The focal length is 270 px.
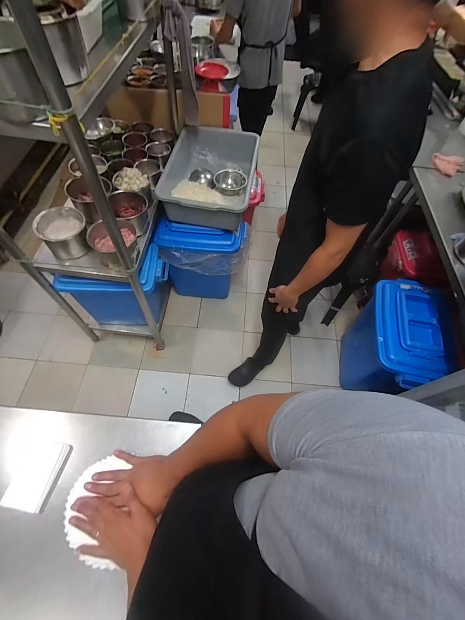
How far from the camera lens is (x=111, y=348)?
1.651 metres

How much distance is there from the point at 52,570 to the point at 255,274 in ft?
5.446

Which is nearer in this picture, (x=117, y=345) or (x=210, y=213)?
(x=210, y=213)

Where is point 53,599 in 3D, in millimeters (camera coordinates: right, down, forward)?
(-370, 599, 561)

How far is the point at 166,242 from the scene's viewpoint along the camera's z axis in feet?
4.547

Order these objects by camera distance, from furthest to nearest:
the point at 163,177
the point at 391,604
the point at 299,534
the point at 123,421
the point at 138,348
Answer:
the point at 138,348
the point at 163,177
the point at 123,421
the point at 299,534
the point at 391,604

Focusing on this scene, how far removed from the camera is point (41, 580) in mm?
571

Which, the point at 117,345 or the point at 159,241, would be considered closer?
the point at 159,241

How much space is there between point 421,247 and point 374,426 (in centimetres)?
148.8

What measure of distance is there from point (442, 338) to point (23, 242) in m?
2.771

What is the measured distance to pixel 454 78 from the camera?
5.297ft

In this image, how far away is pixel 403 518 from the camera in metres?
0.157

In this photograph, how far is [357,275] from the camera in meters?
1.720

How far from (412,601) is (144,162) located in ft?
4.834

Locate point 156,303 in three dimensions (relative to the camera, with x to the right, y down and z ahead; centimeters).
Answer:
(-40.8, -3.7, 145.8)

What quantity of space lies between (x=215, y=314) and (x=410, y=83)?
142.9cm

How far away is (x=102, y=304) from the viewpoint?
146.7 cm

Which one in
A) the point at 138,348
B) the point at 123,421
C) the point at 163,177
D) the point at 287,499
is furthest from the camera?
the point at 138,348

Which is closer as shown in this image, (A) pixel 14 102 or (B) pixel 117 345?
(A) pixel 14 102

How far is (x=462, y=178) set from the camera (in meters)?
1.233

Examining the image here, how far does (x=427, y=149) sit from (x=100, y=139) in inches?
82.35

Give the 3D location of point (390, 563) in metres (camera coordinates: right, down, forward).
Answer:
(0.087, 0.140, 0.149)

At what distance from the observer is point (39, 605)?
0.552m
